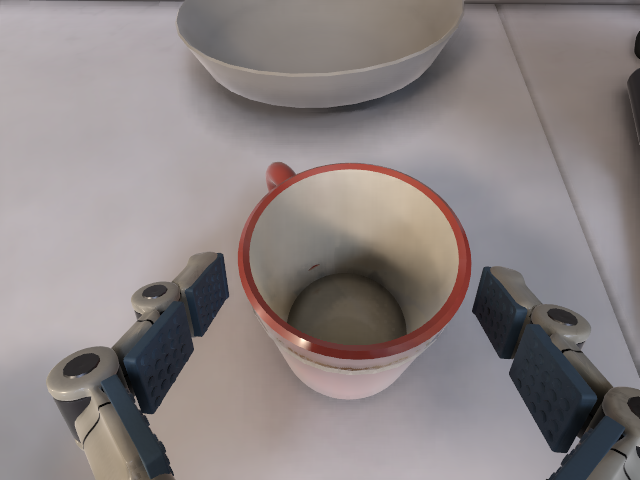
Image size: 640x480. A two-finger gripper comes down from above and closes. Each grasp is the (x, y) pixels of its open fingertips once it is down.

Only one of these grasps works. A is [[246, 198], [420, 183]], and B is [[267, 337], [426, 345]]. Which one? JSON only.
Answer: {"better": "B", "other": "slips"}

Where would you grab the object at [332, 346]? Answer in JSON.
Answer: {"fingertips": [[268, 340], [423, 321]]}

